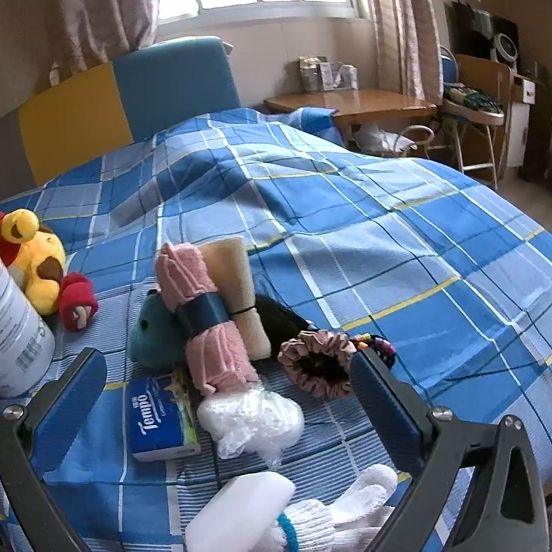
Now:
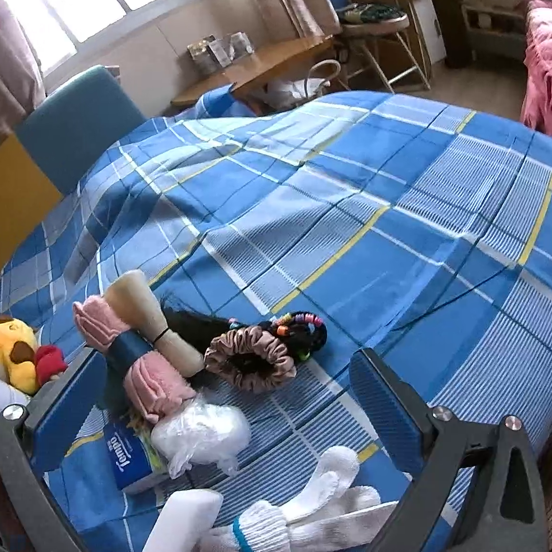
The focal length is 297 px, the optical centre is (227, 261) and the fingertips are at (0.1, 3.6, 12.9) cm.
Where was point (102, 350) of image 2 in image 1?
[176, 302]
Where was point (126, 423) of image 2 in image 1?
[164, 385]
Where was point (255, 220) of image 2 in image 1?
[343, 242]
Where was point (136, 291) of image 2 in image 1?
[240, 258]
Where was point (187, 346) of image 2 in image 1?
[262, 330]
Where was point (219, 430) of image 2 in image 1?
[286, 421]
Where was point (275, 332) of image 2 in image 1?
[356, 345]
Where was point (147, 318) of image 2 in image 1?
[241, 288]
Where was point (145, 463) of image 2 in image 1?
[177, 433]
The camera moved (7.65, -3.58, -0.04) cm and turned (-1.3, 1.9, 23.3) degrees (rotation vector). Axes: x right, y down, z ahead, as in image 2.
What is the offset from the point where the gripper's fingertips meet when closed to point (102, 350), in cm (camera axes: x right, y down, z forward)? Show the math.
In image 1: (176, 302)
Lens distortion: too large to triangulate
Estimated depth: about 23.2 cm
Right of the camera: about -10.9 cm
Down from the camera: about 7.8 cm
From the fingertips = (right, down, depth) - fingertips = (-10.9, 7.8, 23.2) - (0.1, 3.6, 12.9) = (-11.0, 4.2, 10.3) cm
Between the fingers? no
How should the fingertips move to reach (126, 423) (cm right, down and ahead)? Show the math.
In image 1: (164, 385)
Lens distortion: too large to triangulate
Estimated depth: about 23.0 cm
Right of the camera: about -9.3 cm
Down from the camera: about 14.8 cm
From the fingertips = (right, down, depth) - fingertips = (-9.3, 14.8, 23.0) - (0.1, 3.6, 12.9) = (-9.4, 11.2, 10.1) cm
Between the fingers? no
